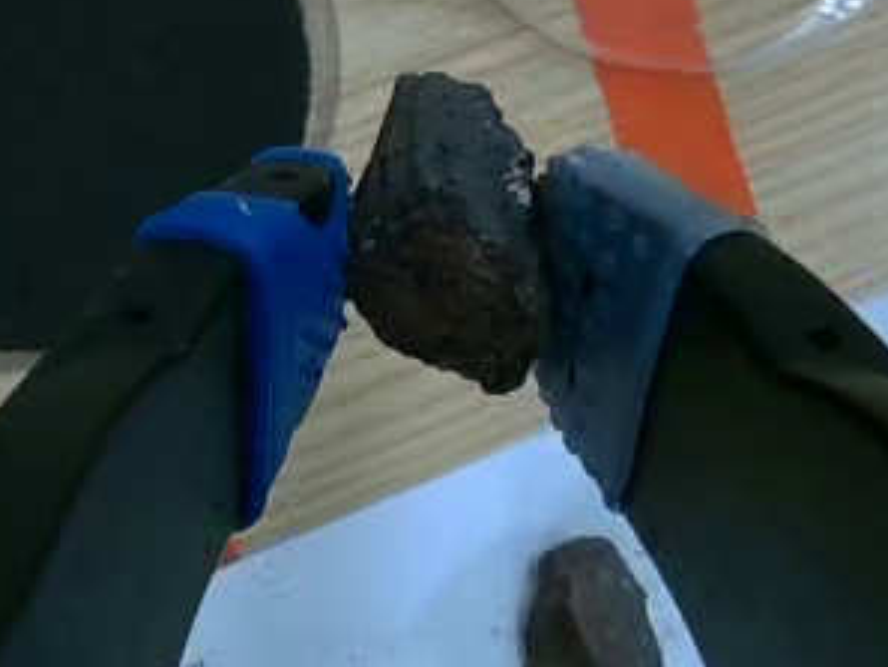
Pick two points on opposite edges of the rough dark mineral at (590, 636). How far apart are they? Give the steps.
Real size ≈ 2.1 cm
Opposite edges: (524, 655), (648, 620)
Size in the image = √((648 − 524)² + (655 − 620)²) = 129 px
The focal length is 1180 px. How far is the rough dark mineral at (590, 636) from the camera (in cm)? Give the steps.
Depth = focal length × real size ÷ size in the image = 1180 × 2.1 ÷ 129 = 19.2 cm
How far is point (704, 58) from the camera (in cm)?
20.4
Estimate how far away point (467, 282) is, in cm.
13.6
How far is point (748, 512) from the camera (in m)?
0.104
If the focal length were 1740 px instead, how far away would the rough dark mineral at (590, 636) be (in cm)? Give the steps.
Depth = focal length × real size ÷ size in the image = 1740 × 2.1 ÷ 129 = 28.3 cm
